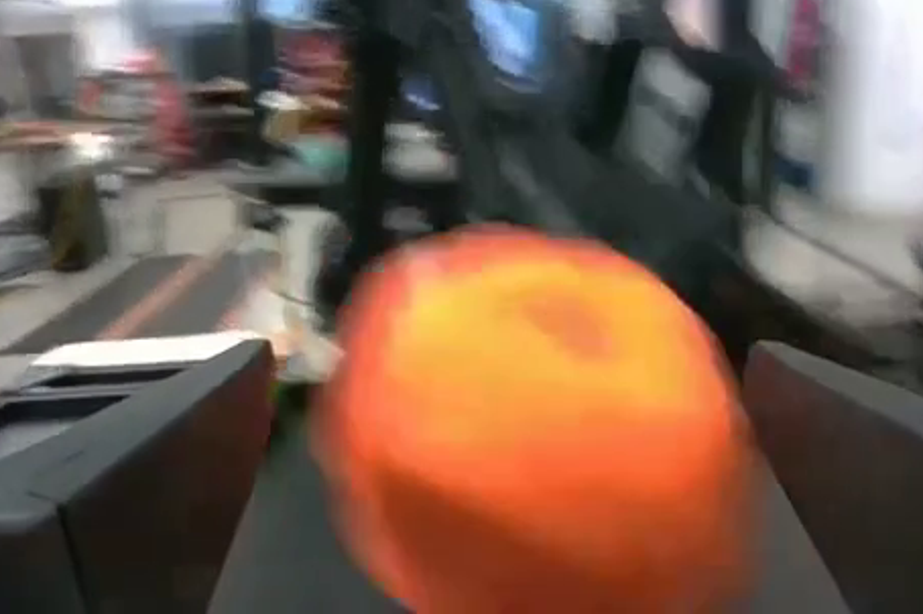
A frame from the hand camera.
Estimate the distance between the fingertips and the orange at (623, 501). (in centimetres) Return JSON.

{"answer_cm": 3}

